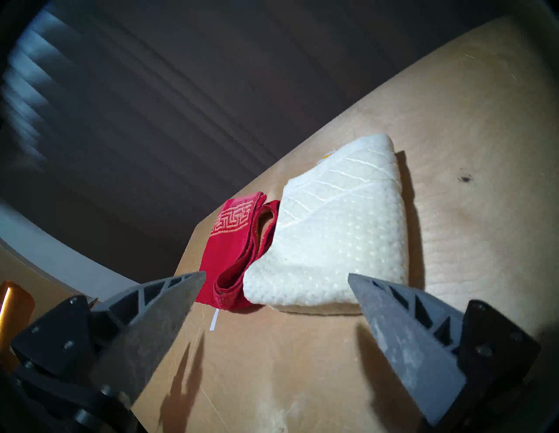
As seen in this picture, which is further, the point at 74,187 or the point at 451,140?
the point at 74,187

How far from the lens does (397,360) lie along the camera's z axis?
0.213ft

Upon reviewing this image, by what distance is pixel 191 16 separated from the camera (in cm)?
68.6

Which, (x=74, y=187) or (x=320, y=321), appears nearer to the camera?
(x=320, y=321)

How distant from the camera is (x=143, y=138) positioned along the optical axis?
1169 millimetres

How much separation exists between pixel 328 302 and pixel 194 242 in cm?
59.4

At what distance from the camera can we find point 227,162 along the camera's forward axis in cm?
121.9

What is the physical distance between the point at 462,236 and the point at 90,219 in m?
2.51

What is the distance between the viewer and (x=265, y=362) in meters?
0.22

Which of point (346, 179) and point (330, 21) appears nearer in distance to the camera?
point (346, 179)

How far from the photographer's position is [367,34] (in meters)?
0.66

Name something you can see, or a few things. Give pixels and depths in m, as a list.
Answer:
- cream towel (338, 229): 0.177 m
- red towel (232, 241): 0.344 m

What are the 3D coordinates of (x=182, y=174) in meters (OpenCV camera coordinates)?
(-0.613, -0.266, 1.346)

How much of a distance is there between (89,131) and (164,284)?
1.71 metres

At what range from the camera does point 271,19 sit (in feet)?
2.23

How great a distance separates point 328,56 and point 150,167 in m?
1.24

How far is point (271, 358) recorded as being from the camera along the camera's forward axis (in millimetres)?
218

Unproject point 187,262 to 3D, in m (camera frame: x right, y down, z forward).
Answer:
(-0.264, 0.140, 0.617)
